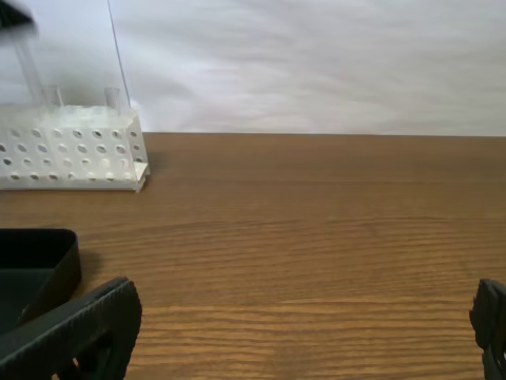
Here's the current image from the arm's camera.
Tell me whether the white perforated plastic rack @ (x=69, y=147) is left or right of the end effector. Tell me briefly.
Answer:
Looks like left.
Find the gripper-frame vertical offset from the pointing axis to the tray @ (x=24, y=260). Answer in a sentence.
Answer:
For the arm to point straight at the tray @ (x=24, y=260), its up/down shift in the gripper's own frame is 0.134 m down.
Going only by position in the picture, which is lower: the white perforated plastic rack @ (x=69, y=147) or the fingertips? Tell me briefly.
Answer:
The fingertips are lower in the picture.
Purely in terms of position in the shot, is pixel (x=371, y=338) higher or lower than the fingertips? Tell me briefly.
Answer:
In the shot, pixel (x=371, y=338) appears lower than the fingertips.
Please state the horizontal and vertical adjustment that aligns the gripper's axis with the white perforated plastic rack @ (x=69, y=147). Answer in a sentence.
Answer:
Move 0.289 m to the left and 0.072 m down.
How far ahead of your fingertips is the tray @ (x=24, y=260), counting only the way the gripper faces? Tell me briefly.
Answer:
0.175 m more.
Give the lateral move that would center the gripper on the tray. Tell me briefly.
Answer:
Estimate: 0.267 m to the left.
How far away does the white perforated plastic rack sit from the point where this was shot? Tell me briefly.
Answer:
Estimated at 0.411 m.
